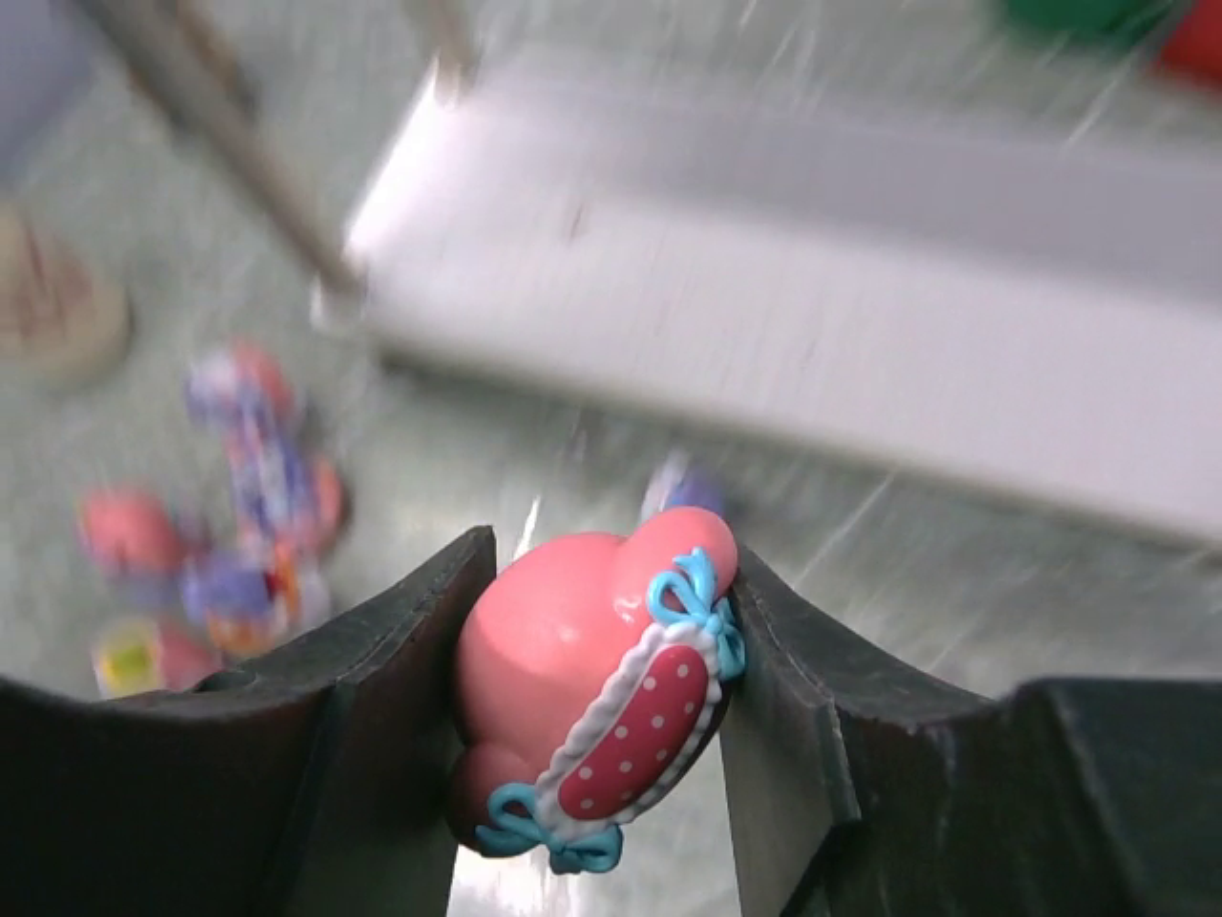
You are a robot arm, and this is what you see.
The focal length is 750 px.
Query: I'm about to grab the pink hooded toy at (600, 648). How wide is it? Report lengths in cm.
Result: 4 cm
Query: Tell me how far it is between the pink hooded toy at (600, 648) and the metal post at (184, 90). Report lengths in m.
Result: 0.29 m
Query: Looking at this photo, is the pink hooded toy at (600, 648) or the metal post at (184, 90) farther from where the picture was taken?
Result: the metal post
